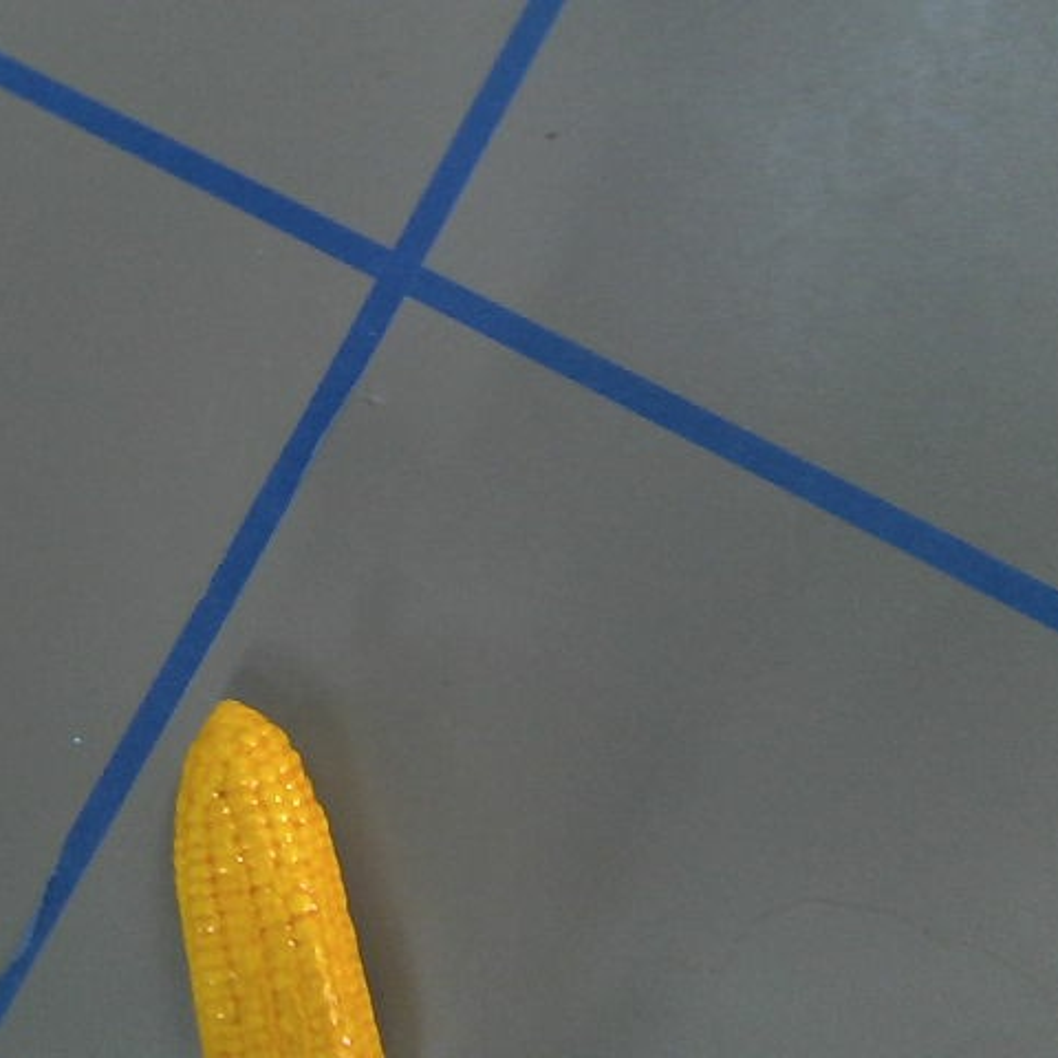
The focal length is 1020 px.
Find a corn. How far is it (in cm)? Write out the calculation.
Position in the image: (270, 937)
Edges: (180, 899), (341, 873)
Size in the image = sqrt((341 - 180)^2 + (899 - 873)^2) = 163 px
Real size: about 4.3 cm
Distance from the camera = focal length * real size / size in the image = 1020 * 4.3 / 163 = 26.9 cm
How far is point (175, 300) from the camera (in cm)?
29.8
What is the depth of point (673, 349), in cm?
28.0
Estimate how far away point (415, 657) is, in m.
0.285
